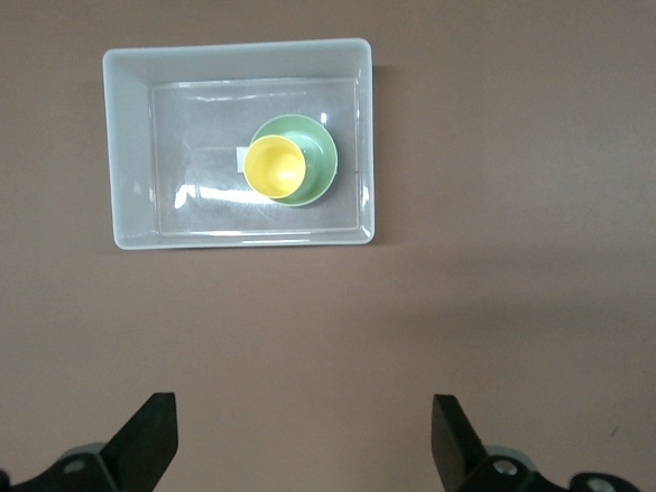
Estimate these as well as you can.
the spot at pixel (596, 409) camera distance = 62.5 centimeters
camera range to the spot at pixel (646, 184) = 60.4 centimeters
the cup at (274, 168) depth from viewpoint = 55.4 centimeters
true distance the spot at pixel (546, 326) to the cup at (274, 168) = 44.6 centimeters
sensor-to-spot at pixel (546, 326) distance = 62.0 centimeters
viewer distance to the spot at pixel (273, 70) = 58.5 centimeters
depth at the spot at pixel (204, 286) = 63.6 centimeters
